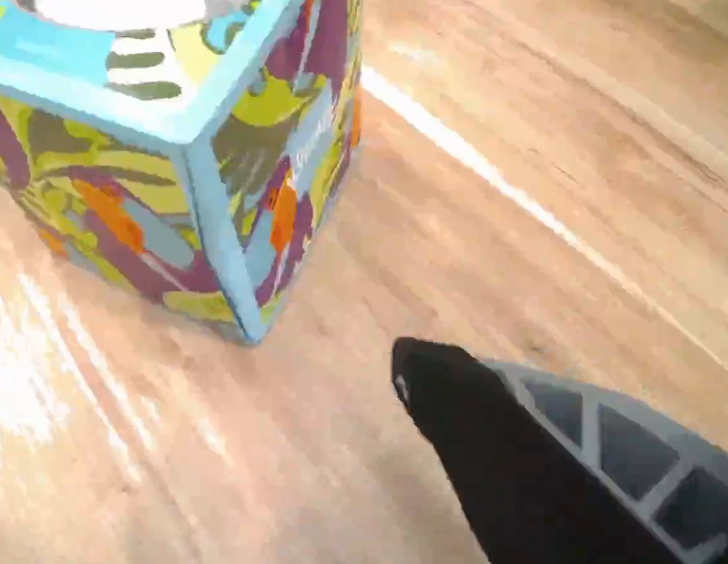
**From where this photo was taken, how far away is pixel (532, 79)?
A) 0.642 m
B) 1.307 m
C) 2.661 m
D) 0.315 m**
D

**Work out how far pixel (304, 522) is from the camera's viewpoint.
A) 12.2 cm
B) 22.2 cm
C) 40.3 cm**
B

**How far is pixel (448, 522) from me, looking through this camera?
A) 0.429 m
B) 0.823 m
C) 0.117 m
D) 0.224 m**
D

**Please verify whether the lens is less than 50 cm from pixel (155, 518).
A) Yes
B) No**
A

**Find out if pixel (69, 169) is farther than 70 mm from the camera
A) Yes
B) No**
A

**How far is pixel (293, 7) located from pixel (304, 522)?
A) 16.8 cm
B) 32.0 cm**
A

